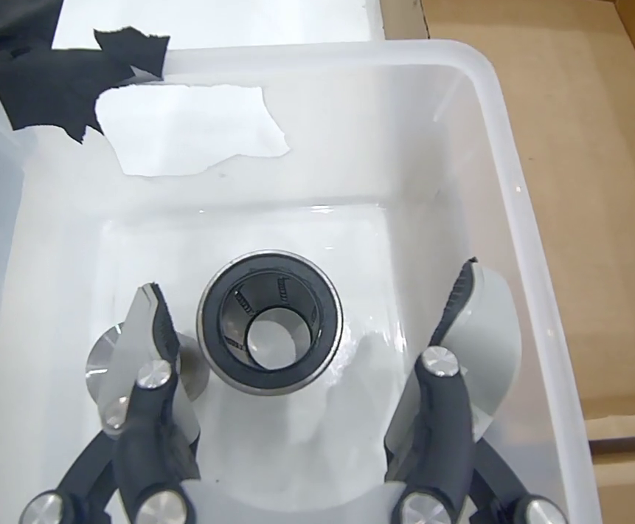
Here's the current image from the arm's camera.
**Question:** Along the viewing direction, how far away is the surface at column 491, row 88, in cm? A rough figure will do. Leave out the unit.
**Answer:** 12

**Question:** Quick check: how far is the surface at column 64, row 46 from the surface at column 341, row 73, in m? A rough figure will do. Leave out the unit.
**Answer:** 0.24

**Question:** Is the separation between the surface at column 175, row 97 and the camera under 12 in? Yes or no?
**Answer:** yes

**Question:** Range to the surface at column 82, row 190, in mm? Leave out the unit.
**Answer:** 182

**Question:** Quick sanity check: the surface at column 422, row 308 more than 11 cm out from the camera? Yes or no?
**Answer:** yes

